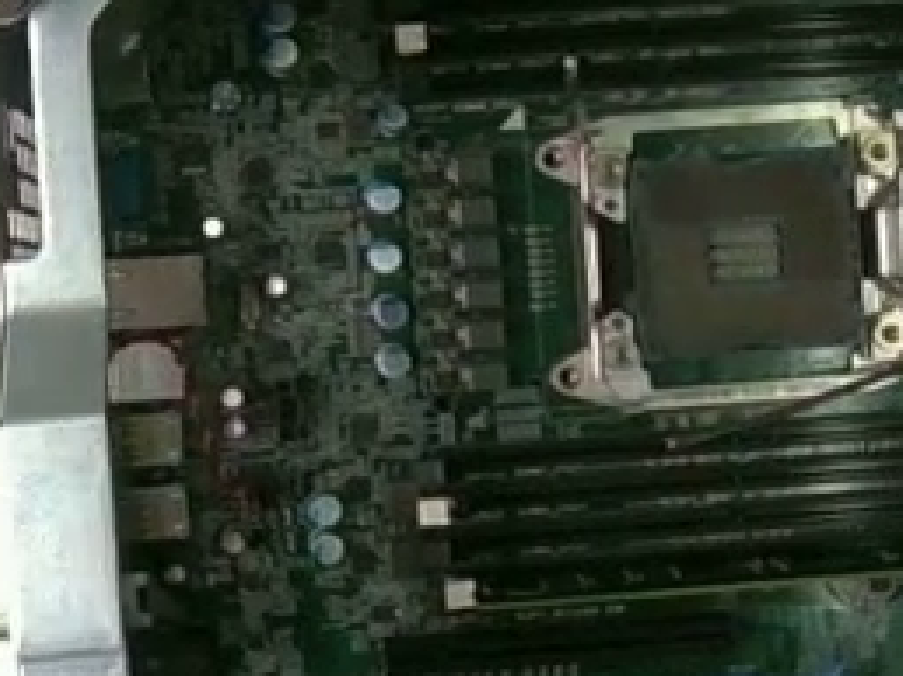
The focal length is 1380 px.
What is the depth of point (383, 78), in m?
0.349
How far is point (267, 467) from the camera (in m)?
0.351
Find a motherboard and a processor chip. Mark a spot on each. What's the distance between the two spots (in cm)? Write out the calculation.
Motherboard: at (698, 338), depth ≈ 35.2 cm
Processor chip: at (747, 239), depth ≈ 35.2 cm
Offset in the image plane ≈ 2.8 cm
Depth offset = 35.2 - 35.2 = 0.0 cm
Straight-line distance = √(offset in the image plane² + depth offset²) = √(2.8² + 0.0²) = 2.8 cm
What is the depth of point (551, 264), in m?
0.352
